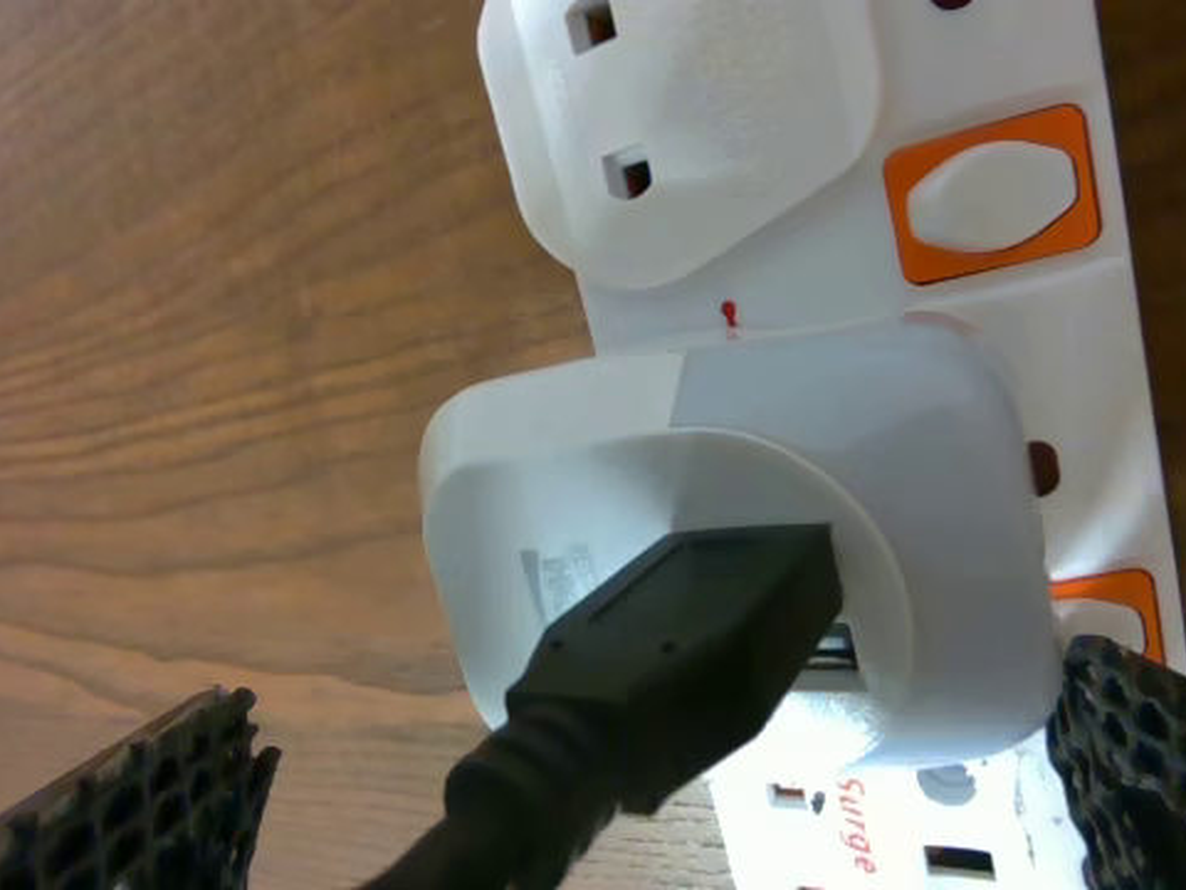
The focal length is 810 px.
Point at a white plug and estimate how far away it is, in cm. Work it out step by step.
Pixel: (690, 107)
Opposite edges: (502, 144), (866, 144)
Span in pixels = 866 − 502 = 364 px
Physical span ≈ 4.5 cm
Depth = focal length × physical span / span in pixels = 810 × 4.5 / 364 = 10.0 cm
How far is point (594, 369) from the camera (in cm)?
8.2
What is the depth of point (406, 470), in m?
0.168
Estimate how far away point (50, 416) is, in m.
0.221
